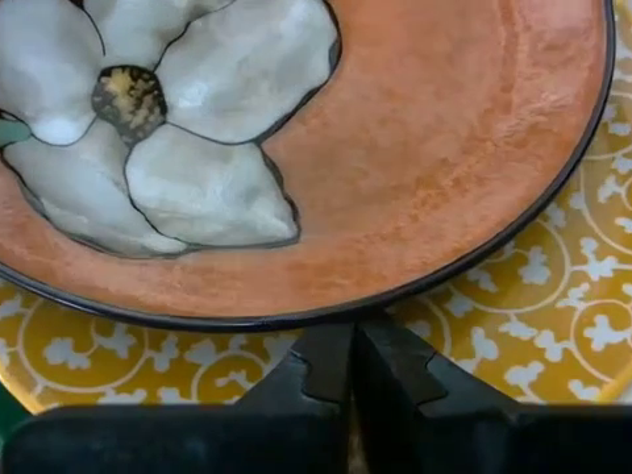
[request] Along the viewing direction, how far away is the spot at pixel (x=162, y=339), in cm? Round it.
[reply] 10 centimeters
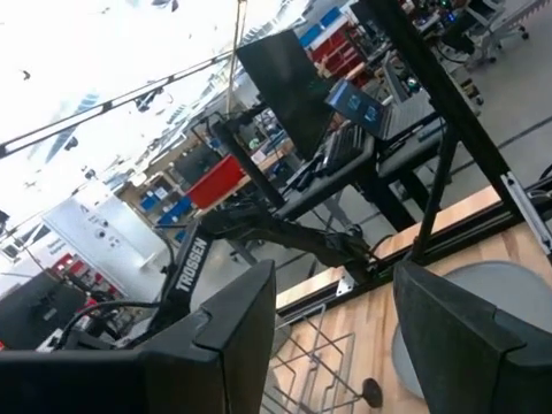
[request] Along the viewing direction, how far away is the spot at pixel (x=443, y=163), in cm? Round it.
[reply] 65 centimeters
